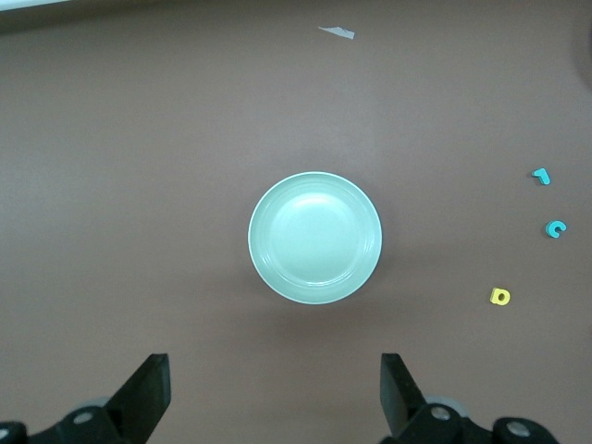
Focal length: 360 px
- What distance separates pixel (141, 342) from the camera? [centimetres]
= 59
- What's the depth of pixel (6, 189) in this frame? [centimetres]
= 58
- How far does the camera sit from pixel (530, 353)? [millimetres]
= 549
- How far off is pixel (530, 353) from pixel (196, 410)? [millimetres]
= 541
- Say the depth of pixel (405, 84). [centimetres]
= 53
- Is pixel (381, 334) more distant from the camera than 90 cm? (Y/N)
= N
